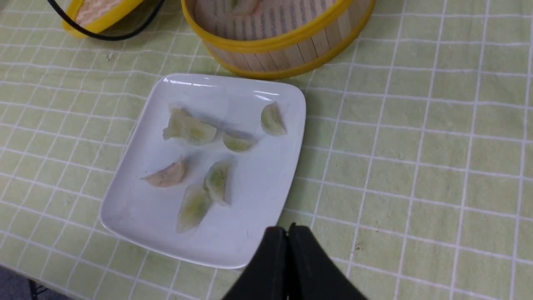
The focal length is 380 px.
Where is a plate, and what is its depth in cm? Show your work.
Position in the image: (138, 204)
Endpoints: (175, 258), (235, 78)
Span in the image = sqrt((235 - 175)**2 + (258 - 78)**2) = 190 px
Real span ~ 23.8 cm
Depth = focal length * real span / span in the image = 380 * 23.8 / 190 = 47.6 cm
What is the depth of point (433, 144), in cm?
39.8
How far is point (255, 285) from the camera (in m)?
0.081
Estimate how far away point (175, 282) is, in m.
0.434
